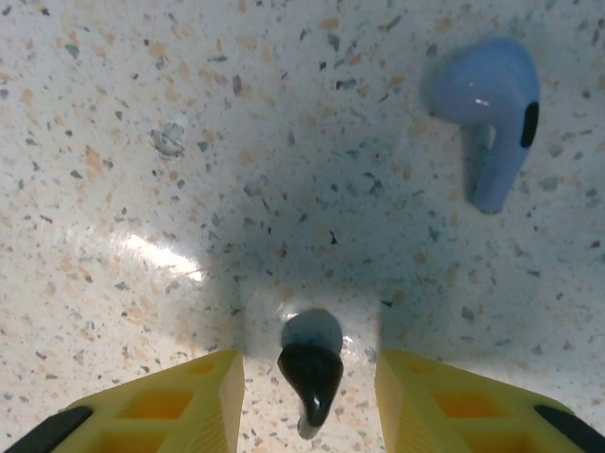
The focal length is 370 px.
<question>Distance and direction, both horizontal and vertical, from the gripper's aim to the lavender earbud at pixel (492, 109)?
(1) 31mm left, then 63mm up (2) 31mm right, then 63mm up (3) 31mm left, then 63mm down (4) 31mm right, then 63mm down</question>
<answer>2</answer>
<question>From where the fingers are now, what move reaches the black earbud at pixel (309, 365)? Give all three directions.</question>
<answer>0mm right, then 3mm up, then 2mm back</answer>
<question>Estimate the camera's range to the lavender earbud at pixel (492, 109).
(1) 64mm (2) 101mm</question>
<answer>1</answer>
